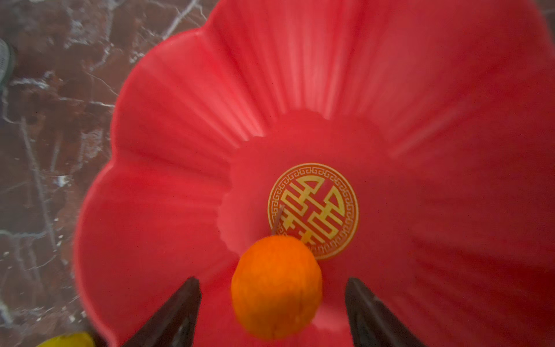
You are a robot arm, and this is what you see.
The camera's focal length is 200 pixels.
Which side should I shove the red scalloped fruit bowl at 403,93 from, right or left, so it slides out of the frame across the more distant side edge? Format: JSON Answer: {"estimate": "right"}
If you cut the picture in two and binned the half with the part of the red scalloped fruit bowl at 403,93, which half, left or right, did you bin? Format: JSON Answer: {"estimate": "right"}
